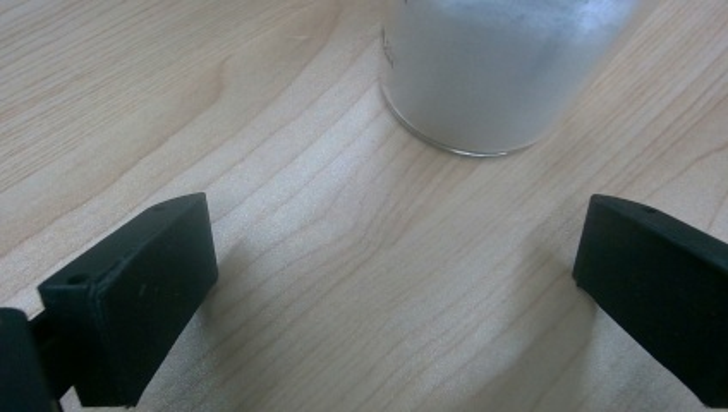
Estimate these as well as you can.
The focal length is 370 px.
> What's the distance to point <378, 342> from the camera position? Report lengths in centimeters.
Around 10 centimetres.
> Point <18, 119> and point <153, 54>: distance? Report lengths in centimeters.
approx 5 centimetres
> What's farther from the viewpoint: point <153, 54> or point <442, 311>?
Probably point <153, 54>.
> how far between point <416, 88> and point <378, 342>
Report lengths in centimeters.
It's about 7 centimetres.
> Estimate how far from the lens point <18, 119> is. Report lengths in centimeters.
Somewhere near 13 centimetres.
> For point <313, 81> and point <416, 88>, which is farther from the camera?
Farther: point <313, 81>
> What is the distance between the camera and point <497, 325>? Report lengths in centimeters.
It's about 10 centimetres away.
